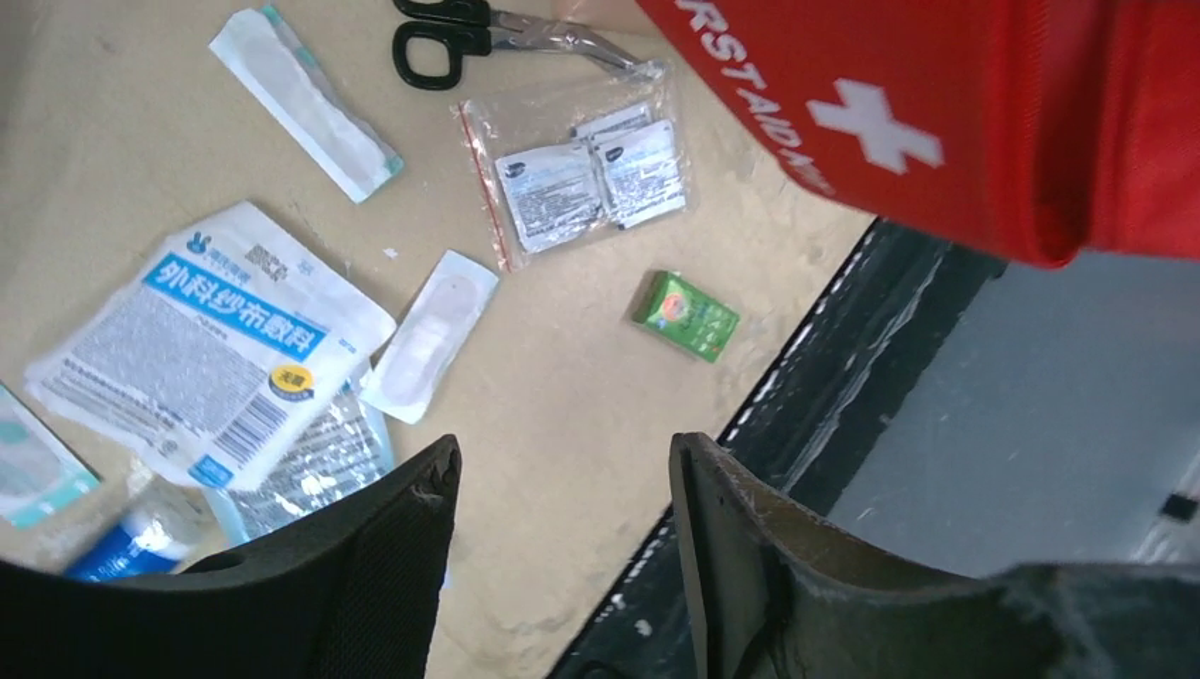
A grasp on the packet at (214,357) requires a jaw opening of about 10.9 centimeters.
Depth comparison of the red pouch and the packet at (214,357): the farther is the packet.
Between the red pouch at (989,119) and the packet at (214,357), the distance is 28.8 centimeters.
